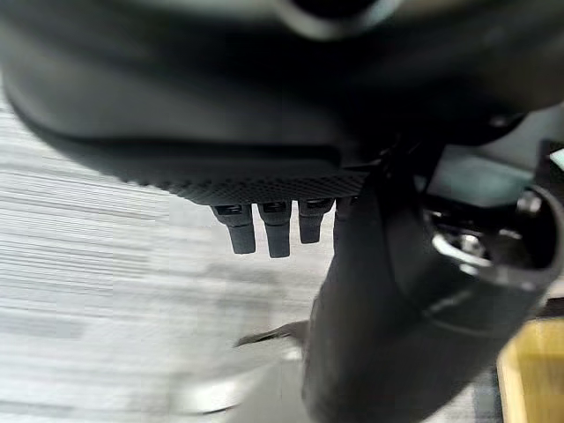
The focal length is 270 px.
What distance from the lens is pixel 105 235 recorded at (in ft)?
1.737

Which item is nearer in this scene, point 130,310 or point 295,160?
point 295,160

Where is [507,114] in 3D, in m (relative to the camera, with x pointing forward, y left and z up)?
(0.052, -0.041, 0.021)

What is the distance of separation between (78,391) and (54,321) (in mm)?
135

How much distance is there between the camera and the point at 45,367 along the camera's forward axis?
47.8 cm

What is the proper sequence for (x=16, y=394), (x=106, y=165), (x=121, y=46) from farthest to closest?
(x=16, y=394) → (x=106, y=165) → (x=121, y=46)

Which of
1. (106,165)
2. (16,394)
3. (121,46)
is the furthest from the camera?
(16,394)

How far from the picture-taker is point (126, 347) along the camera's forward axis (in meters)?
0.503

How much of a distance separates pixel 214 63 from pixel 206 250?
537 millimetres

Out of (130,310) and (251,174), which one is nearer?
(251,174)

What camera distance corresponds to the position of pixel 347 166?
0.066 metres

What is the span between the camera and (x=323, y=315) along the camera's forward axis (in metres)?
0.085

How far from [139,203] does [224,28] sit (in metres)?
0.591

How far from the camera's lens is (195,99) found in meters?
0.050

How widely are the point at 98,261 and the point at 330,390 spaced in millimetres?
586

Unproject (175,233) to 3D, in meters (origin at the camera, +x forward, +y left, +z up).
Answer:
(0.546, 0.241, -0.025)

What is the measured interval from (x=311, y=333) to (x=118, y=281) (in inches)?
21.71

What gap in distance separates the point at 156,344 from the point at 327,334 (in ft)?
1.790

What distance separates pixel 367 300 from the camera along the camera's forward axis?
6.6 cm

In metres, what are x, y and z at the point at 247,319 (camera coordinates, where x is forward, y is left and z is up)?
(0.539, 0.095, -0.196)

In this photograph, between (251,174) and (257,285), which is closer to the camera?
(251,174)

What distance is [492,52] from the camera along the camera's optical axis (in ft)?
0.144

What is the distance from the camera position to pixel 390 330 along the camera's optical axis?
6.1cm
